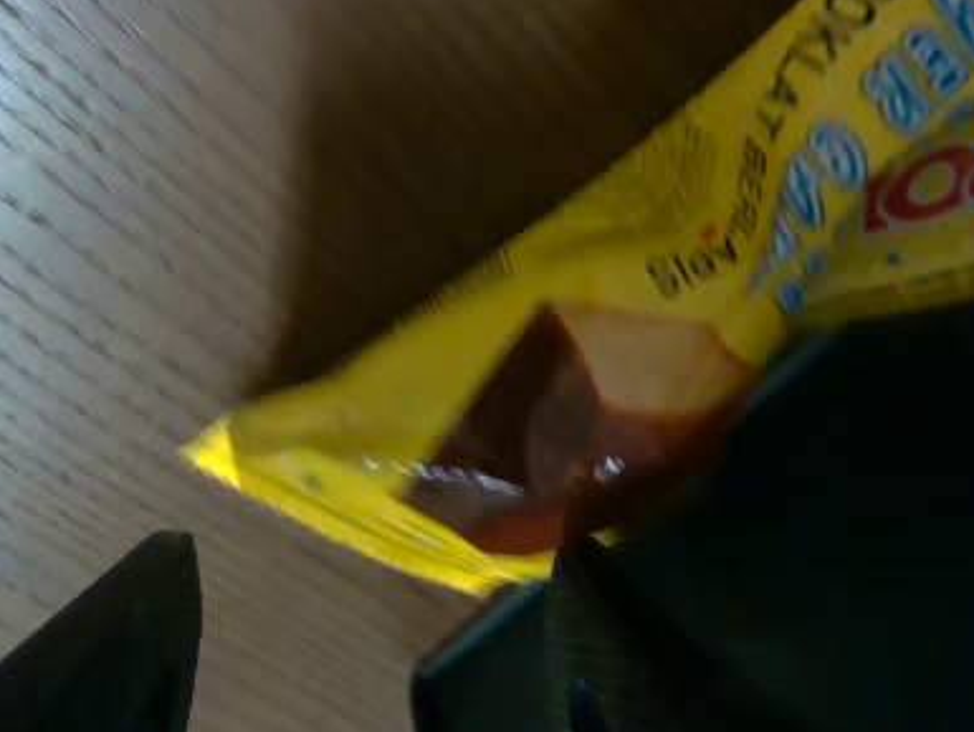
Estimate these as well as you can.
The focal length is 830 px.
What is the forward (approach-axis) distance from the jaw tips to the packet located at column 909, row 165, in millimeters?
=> 9 mm
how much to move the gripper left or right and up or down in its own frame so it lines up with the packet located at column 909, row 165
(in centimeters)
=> right 5.6 cm, up 4.7 cm
